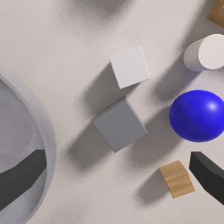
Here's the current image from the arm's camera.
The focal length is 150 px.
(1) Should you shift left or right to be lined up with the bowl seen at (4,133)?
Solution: left
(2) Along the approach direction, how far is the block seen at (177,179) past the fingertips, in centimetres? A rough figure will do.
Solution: 6 cm
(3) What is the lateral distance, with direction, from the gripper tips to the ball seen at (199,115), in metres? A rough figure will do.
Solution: right 0.08 m
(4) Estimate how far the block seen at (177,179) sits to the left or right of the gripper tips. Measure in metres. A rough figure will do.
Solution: right 0.07 m
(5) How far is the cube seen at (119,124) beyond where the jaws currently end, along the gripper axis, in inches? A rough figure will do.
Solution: 2 in
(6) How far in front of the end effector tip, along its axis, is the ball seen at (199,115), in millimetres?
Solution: 41 mm
